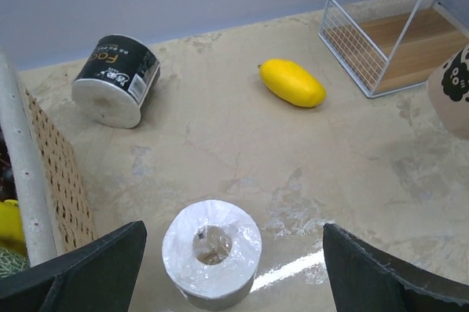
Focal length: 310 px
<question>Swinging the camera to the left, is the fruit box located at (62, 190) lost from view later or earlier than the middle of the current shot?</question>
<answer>Later</answer>
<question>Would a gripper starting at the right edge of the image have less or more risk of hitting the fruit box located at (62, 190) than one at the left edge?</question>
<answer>Less</answer>
